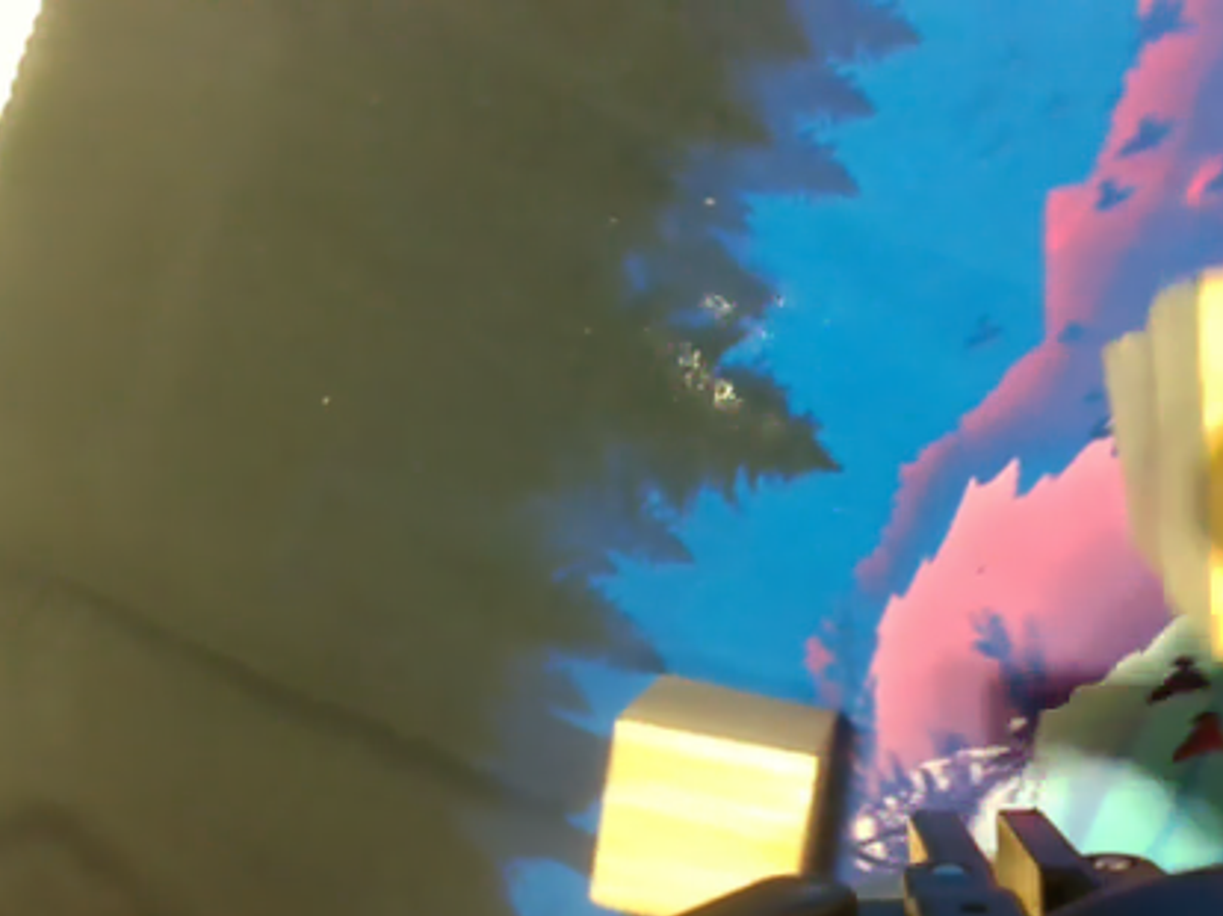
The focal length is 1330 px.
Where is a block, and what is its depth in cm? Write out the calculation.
Pixel: (716, 811)
Endpoints: (608, 789), (824, 820)
Apparent size = √((824 - 608)² + (820 - 789)²) = 218 px
True size ≈ 6.5 cm
Depth = focal length × true size / apparent size = 1330 × 6.5 / 218 = 39.7 cm
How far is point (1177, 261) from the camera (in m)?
0.411
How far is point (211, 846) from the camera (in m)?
0.481
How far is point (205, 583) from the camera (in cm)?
47.1
